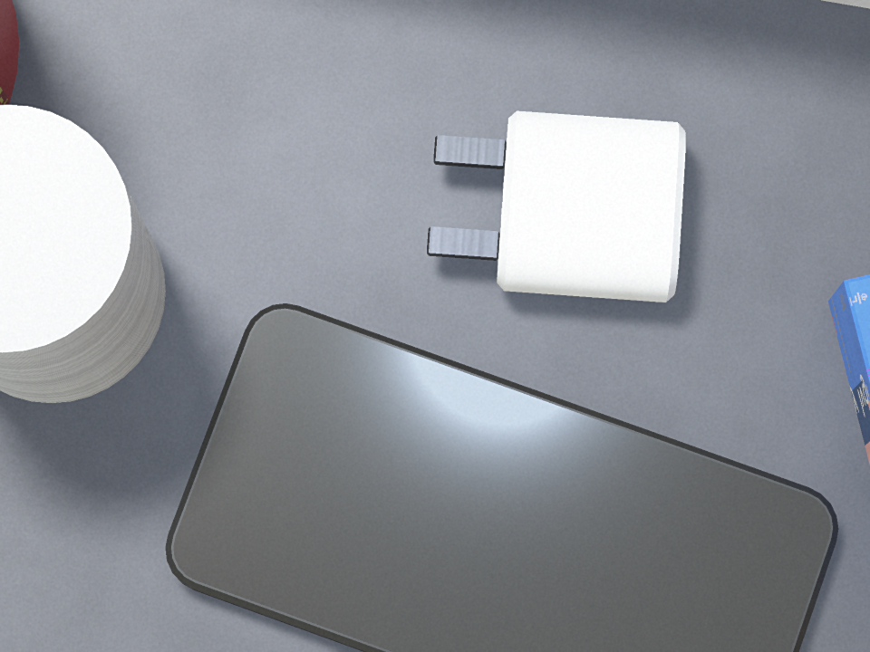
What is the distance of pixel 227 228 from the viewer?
69.9cm

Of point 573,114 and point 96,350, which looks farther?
point 573,114

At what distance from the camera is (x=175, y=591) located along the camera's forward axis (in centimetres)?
68.5

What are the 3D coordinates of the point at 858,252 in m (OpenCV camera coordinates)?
(0.101, -0.018, 0.698)

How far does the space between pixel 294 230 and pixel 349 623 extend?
0.095 m

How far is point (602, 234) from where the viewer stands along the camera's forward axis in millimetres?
678

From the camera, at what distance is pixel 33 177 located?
2.040 ft

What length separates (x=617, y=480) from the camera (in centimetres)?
68.1

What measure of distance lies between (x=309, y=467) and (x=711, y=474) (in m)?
0.093

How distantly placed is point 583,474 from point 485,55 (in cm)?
10.5

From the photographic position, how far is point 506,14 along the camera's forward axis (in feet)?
2.323

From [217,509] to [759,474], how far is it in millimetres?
126

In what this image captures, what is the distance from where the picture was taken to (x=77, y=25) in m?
0.708

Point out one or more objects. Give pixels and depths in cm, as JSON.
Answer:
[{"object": "charger", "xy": [577, 206], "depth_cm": 67.9}]

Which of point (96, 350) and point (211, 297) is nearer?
point (96, 350)

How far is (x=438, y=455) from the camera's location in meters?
0.682

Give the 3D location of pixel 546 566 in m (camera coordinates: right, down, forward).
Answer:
(0.026, 0.056, 0.678)
